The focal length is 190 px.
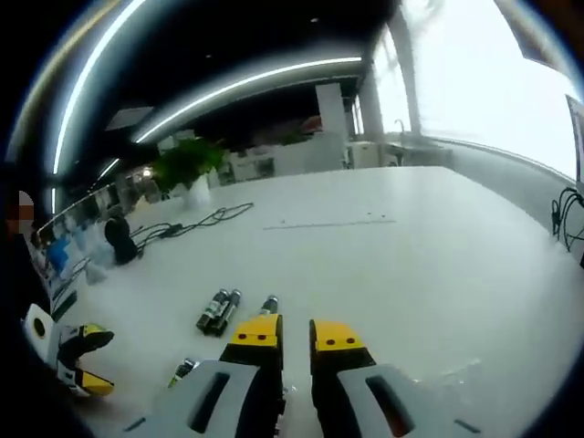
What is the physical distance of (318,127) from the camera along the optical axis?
15.116 ft

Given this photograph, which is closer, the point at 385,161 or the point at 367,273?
the point at 367,273

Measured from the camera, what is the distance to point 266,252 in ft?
1.13

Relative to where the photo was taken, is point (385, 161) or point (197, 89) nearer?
point (385, 161)

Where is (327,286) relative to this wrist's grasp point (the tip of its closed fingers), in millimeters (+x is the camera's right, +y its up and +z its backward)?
(21, -26, -116)

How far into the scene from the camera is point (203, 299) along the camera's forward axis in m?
0.24

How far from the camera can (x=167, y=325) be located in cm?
19.6

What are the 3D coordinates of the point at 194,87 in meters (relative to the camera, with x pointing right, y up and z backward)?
(-2.162, 2.758, -2.690)

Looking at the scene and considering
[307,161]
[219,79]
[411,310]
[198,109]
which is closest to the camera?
[411,310]

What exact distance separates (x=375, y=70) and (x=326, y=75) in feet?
4.91

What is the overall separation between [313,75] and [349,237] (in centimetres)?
473.0

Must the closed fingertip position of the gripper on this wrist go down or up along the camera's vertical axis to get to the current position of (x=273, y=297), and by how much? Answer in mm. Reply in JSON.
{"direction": "down", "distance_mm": 32}

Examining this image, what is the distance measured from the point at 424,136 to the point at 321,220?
71.54 inches

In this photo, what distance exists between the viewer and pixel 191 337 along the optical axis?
0.594 feet

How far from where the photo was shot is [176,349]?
0.531 feet

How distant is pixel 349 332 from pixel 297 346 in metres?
0.12

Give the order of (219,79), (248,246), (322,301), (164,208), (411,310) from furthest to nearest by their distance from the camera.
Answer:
1. (219,79)
2. (164,208)
3. (248,246)
4. (322,301)
5. (411,310)

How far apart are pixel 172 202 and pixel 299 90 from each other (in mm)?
4694

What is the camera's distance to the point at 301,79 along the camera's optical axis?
12.000ft

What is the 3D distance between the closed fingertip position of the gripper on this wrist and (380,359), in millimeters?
93

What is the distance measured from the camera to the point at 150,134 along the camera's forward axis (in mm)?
3512

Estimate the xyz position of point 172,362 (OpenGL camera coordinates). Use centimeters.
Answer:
(-15.1, -16.2, -14.2)

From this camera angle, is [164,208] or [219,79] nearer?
[164,208]

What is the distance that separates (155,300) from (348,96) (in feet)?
18.56

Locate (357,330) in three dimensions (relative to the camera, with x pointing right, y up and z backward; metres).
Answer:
(0.057, -0.110, -0.173)

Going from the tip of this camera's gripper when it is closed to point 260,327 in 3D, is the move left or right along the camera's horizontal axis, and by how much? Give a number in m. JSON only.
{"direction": "left", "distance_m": 0.033}

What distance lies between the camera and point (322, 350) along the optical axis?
68 millimetres
